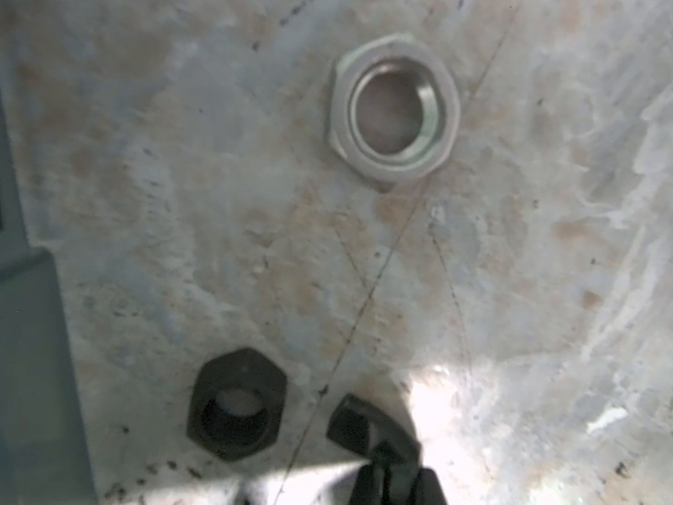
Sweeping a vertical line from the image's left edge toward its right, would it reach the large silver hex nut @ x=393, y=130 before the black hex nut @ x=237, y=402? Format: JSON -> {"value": "no"}
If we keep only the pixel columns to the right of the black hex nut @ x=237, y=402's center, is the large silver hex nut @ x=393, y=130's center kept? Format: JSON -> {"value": "yes"}
